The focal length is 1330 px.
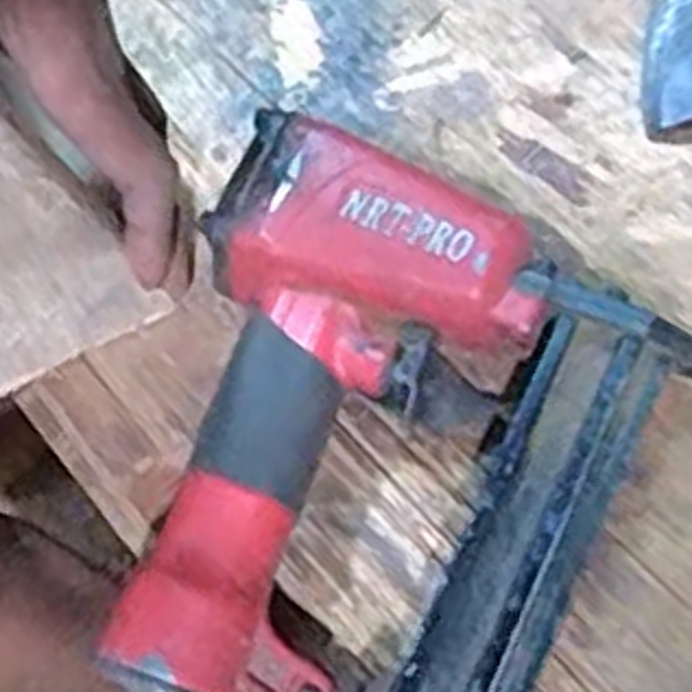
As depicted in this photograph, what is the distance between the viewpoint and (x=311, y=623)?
45.1 cm

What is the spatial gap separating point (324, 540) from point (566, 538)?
8.8 centimetres

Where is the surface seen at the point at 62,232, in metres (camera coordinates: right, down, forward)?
(-0.094, -0.037, 0.444)

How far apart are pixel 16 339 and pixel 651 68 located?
0.26 m

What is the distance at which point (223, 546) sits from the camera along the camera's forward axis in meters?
0.42

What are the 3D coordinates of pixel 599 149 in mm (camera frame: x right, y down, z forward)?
(95, -74, 495)

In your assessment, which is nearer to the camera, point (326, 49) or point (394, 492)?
point (394, 492)

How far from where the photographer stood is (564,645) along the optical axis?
42.9cm

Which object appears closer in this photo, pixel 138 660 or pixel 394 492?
pixel 138 660

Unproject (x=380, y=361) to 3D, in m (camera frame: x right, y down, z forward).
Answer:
(0.012, 0.005, 0.446)

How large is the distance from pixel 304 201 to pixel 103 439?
0.408 ft

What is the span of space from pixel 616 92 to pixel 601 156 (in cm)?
2.8

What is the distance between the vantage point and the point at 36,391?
0.52 meters

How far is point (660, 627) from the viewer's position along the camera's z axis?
1.396ft

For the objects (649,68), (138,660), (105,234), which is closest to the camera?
(138,660)

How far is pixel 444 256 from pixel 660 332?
0.246 feet

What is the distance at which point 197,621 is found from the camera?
410mm

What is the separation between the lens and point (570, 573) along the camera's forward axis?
413mm

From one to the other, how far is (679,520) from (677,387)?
0.156ft

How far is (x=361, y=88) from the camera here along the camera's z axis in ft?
1.73

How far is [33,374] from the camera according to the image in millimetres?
509

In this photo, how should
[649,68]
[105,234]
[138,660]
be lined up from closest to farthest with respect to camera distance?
[138,660]
[105,234]
[649,68]

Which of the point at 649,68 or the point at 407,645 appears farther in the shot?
the point at 649,68
